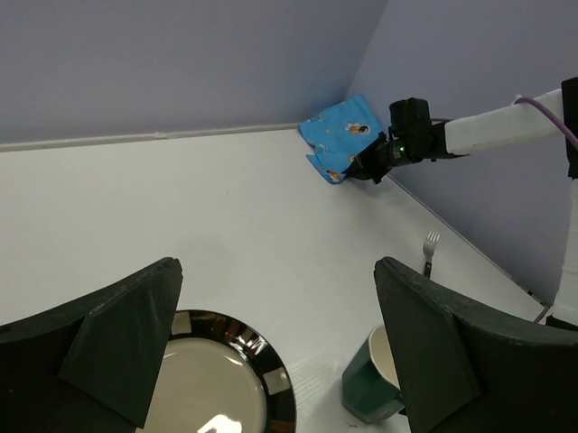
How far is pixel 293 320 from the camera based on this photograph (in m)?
0.502

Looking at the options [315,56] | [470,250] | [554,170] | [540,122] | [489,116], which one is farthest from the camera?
[315,56]

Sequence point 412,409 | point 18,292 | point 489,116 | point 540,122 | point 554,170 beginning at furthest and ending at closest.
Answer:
1. point 554,170
2. point 489,116
3. point 540,122
4. point 18,292
5. point 412,409

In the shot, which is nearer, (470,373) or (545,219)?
(470,373)

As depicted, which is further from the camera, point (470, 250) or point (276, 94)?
point (276, 94)

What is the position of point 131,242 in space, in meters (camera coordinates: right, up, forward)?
(-0.234, -0.030, 0.513)

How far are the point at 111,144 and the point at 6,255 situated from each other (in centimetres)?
29.7

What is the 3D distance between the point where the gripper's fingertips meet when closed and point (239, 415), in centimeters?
30.7

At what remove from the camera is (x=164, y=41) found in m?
0.640

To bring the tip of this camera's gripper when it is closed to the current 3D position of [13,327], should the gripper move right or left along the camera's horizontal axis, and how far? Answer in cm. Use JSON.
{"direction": "left", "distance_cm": 5.4}

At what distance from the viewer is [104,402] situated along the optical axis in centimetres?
8.9

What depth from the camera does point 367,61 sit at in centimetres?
96.8

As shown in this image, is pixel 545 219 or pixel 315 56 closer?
pixel 545 219

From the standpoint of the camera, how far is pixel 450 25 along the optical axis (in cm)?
78.5

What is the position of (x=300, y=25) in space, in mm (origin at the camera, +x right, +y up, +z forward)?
(20, 442, 791)

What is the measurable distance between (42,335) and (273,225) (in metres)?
0.569

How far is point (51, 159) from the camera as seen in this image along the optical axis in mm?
591

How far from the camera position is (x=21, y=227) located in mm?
475

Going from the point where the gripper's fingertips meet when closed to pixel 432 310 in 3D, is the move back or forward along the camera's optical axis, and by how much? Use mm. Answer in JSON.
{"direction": "back", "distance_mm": 59}

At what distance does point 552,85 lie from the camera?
0.670m

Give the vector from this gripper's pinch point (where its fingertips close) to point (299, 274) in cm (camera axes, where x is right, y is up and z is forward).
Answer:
(1.8, -6.9, 42.1)

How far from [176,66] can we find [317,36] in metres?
0.353

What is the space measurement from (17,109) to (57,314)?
66.4 centimetres

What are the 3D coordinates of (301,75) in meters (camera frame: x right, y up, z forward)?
(0.024, 0.371, 0.893)

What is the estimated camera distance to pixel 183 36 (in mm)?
655

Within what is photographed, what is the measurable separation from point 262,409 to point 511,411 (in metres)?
0.378

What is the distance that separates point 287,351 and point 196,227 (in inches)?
9.73
